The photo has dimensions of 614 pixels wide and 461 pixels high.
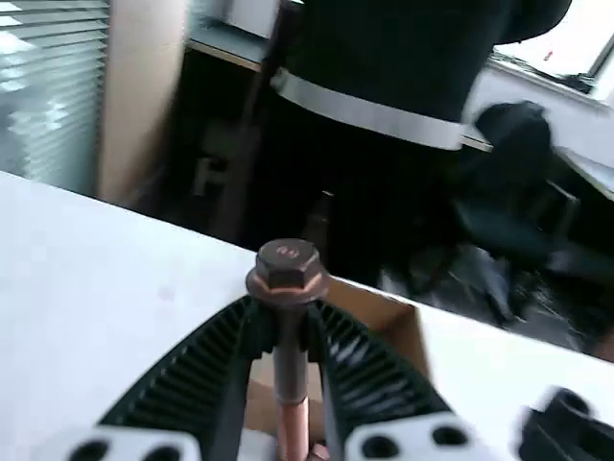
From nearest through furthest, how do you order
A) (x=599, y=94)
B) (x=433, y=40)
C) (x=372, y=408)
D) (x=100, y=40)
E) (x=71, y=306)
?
(x=372, y=408) < (x=71, y=306) < (x=433, y=40) < (x=100, y=40) < (x=599, y=94)

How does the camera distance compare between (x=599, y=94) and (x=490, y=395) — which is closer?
(x=490, y=395)

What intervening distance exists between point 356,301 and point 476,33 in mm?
563

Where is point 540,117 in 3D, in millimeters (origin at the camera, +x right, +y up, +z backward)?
(904, 433, -1687)

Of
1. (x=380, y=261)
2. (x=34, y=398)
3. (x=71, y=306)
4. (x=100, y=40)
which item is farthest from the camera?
(x=380, y=261)

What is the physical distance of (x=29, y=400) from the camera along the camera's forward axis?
291mm

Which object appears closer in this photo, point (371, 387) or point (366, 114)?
point (371, 387)

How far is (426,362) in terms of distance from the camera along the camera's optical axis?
38.2 centimetres

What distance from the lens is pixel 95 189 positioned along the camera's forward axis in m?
1.080

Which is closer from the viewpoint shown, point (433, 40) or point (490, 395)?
point (490, 395)

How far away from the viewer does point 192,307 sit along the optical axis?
410 millimetres

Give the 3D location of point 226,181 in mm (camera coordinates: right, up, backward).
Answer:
(-227, 137, -1222)

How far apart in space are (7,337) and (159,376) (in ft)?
0.988

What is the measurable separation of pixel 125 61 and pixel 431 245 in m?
1.549

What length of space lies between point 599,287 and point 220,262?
2.374 m

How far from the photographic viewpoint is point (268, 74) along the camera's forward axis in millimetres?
1025

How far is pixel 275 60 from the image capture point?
39.46 inches

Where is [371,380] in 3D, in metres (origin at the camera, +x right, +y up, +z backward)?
(0.014, -0.032, -0.093)

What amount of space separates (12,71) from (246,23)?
1304 mm

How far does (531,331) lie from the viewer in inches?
70.67

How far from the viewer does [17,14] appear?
2.114ft

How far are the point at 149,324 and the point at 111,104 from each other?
0.800 meters

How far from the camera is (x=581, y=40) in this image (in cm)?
192.2
